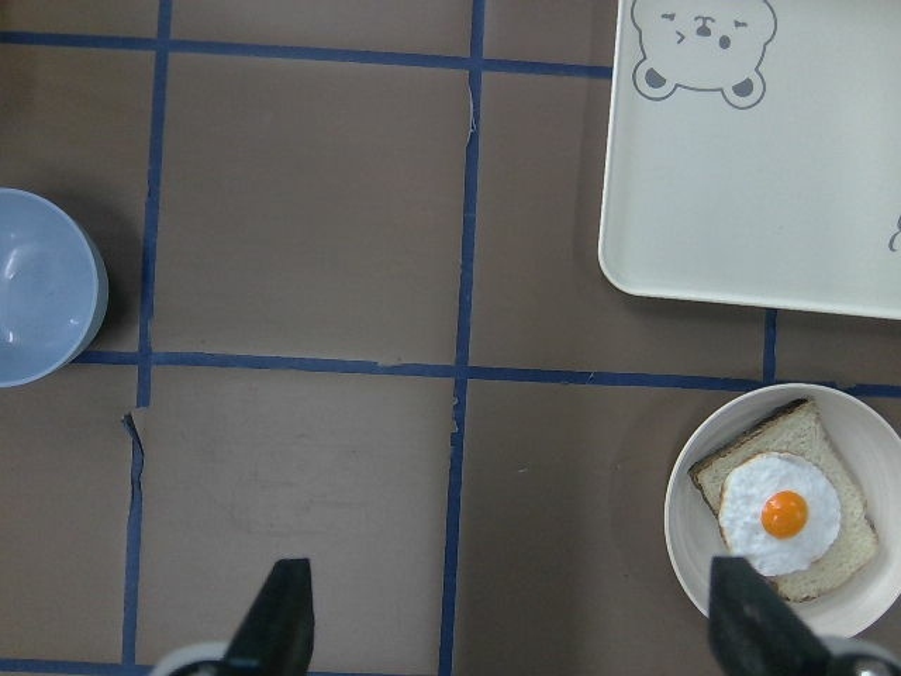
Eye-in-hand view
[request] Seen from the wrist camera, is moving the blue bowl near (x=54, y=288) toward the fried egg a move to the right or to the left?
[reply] right
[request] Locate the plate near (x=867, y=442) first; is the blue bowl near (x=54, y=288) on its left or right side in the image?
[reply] left
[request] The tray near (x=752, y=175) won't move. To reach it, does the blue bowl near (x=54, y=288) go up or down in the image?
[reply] up
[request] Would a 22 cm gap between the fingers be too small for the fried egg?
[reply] no
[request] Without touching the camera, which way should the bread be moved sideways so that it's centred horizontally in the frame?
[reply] left
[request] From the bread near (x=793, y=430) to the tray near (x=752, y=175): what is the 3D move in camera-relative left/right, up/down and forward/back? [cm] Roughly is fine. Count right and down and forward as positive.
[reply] -2, -20, 2
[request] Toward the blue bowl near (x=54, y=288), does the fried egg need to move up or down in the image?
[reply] up
